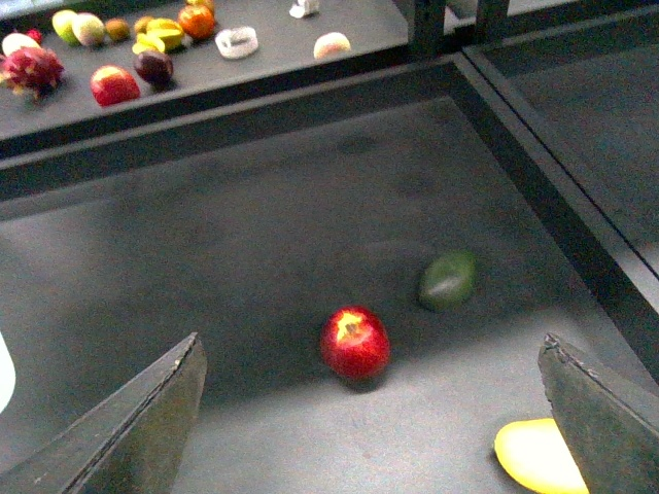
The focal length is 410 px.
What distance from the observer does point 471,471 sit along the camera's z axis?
0.397 meters

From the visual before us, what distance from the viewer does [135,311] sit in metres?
0.569

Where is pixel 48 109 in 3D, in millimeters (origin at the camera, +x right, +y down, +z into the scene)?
(-667, -338, 962)

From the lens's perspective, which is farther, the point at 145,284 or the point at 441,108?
the point at 441,108

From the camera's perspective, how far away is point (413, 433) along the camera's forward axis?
0.424 m

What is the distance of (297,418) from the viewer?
0.449 meters

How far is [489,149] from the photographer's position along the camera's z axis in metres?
0.656

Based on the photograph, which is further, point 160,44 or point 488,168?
point 160,44

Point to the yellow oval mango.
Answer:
(538,460)

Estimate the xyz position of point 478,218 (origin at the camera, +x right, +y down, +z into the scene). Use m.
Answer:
(0.208, -0.047, 0.577)

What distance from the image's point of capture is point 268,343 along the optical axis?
508 mm

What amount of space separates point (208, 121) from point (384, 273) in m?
0.428

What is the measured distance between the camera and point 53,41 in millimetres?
1212

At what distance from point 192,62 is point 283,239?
674 mm

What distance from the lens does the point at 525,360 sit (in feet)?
1.478

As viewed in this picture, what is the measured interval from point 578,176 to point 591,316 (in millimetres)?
180

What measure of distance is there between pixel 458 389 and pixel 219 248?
38.3 cm

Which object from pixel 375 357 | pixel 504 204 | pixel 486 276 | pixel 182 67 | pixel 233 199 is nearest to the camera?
pixel 375 357
